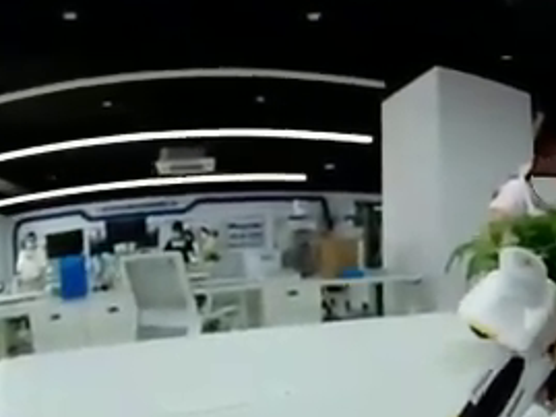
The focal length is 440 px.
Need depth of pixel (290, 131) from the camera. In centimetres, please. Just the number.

473.8

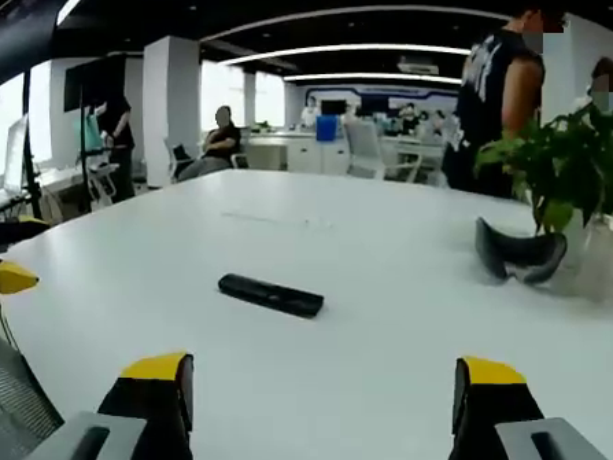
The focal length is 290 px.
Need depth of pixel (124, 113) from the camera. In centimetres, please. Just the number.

197.7

